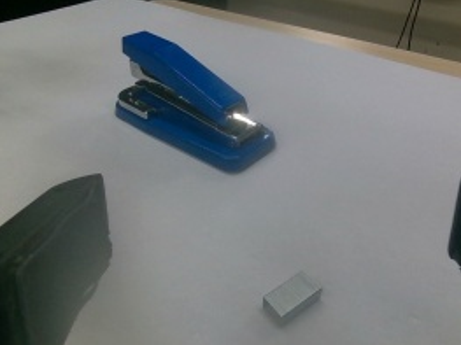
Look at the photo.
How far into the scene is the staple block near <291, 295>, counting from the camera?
approx. 16.7 cm
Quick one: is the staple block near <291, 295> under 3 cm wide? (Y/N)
Y
